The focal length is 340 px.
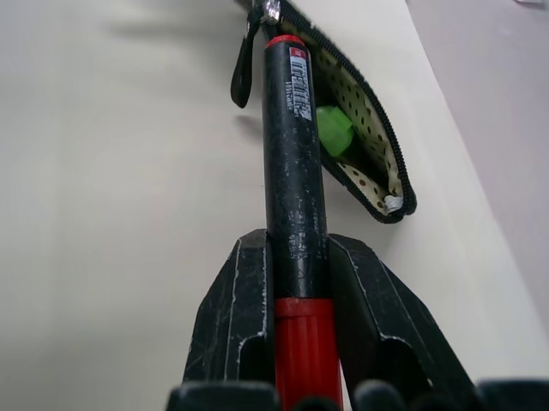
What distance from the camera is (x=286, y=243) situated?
3.57 inches

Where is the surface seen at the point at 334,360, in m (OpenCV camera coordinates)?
(0.015, 0.037, 0.080)

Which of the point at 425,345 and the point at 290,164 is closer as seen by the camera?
the point at 425,345

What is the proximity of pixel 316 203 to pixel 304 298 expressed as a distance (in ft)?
0.093

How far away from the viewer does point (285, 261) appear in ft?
0.290

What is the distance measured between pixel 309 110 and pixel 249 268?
2.42 inches

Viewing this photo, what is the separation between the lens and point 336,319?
0.269 ft

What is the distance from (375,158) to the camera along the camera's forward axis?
0.211m

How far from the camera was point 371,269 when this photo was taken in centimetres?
7.4

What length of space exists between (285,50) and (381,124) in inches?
3.68

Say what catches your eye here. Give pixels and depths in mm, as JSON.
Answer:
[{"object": "slim black red-capped marker", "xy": [292, 197], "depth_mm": 97}]

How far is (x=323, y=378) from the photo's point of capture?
7.8 cm

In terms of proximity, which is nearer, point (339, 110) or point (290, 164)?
point (290, 164)

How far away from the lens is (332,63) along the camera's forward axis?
0.183 meters

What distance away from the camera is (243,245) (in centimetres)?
8.6

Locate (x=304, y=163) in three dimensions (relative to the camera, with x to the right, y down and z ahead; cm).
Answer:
(1.1, -1.3, 10.2)

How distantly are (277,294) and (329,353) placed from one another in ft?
0.061

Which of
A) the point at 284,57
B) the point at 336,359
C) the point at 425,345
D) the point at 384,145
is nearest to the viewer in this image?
the point at 425,345
